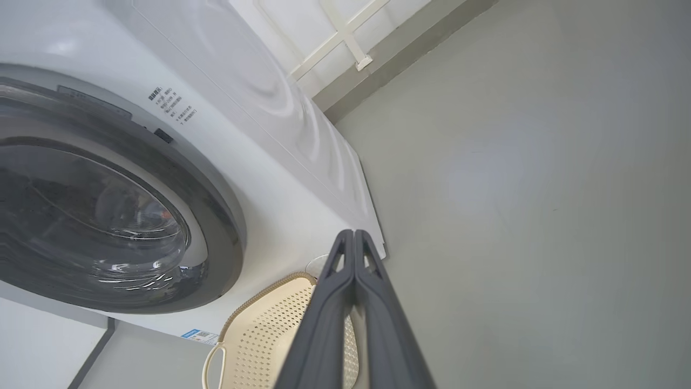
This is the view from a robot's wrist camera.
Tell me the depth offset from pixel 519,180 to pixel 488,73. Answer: roughly 9.5 inches
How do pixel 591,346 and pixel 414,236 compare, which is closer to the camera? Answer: pixel 591,346
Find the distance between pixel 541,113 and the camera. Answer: roughly 21.2 inches
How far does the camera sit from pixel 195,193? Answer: roughly 13.1 inches
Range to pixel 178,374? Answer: roughly 30.9 inches
